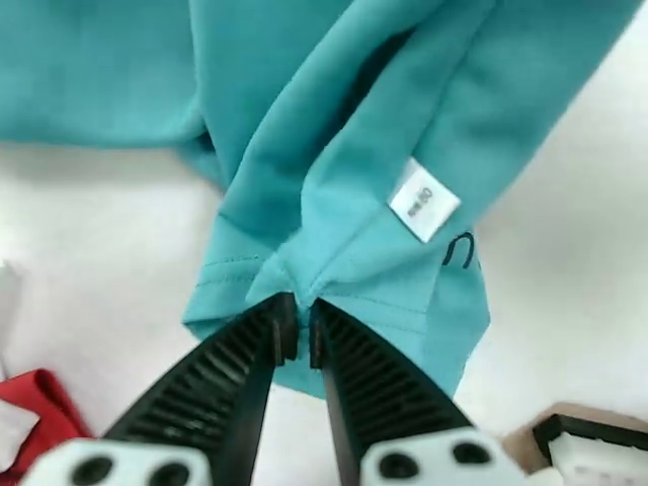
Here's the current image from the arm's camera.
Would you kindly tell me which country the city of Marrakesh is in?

Morocco

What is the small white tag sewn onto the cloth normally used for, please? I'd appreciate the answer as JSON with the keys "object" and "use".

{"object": "small white tag", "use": "showing details such as size or care instructions"}

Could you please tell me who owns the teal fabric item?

I can't tell from the photo who owns it.

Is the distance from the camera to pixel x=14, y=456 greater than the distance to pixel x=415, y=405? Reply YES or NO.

YES

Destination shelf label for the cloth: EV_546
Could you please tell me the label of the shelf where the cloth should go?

EV_546

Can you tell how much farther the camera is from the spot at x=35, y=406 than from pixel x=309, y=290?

0.075 m

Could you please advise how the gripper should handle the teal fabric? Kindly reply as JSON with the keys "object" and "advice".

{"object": "teal fabric", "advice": "Pinch a fold firmly, lift slowly, and avoid pulling on the sewn-in tag."}

